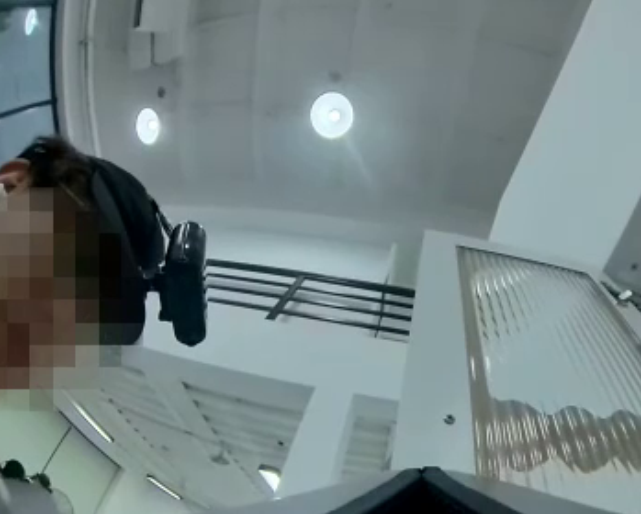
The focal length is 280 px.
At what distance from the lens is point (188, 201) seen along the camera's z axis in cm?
583.0

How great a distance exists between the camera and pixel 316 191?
496.2cm

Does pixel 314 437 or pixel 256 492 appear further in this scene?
pixel 256 492

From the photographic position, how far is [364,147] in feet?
14.53

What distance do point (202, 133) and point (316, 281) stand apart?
13.295 feet

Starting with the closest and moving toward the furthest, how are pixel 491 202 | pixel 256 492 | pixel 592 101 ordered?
pixel 592 101 → pixel 256 492 → pixel 491 202

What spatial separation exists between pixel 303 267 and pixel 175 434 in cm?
236.3

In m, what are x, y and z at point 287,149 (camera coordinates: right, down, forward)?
(-0.584, -1.753, 4.828)

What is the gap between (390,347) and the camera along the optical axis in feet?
5.11

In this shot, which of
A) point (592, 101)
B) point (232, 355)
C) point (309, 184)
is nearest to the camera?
point (592, 101)

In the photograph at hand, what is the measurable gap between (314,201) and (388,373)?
158.07 inches

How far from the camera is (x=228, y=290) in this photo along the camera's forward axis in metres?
2.60

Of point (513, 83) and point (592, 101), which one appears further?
point (513, 83)

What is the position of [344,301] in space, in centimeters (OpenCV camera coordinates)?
(19.2, 37.4, 236.3)

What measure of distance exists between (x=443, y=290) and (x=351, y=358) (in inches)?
54.65

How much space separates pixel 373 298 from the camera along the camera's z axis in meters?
2.40

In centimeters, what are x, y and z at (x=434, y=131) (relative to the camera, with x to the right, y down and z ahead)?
(156.4, -197.5, 397.0)

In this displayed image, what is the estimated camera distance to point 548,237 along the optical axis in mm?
919

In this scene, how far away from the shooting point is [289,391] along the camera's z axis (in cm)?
144.6

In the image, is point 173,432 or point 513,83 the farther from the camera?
point 513,83

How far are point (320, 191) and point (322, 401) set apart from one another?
4087 millimetres

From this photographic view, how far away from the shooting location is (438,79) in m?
3.66

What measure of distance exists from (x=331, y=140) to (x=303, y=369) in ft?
12.86
